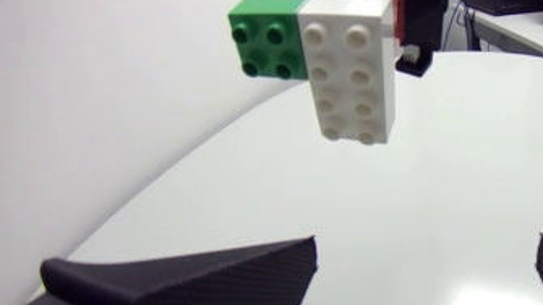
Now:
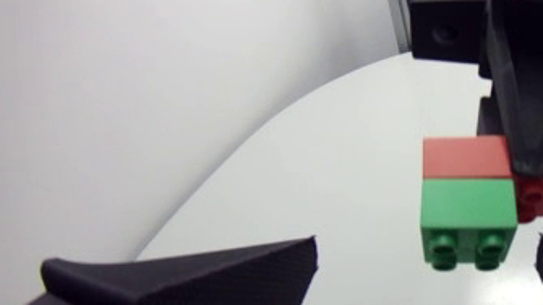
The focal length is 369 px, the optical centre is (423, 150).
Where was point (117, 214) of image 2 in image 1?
[109, 178]
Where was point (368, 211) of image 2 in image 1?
[353, 206]
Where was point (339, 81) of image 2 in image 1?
hidden
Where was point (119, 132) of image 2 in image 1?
[123, 99]
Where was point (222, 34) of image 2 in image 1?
hidden
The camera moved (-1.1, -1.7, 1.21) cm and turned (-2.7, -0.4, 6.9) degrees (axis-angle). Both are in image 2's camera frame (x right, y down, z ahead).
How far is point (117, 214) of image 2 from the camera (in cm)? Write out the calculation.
In image 1: (109, 178)
Lens distortion: too large to triangulate
Estimated depth ≈ 45.4 cm
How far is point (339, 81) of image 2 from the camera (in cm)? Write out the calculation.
In image 1: hidden, so can't triangulate
Estimated depth ≈ 85.5 cm
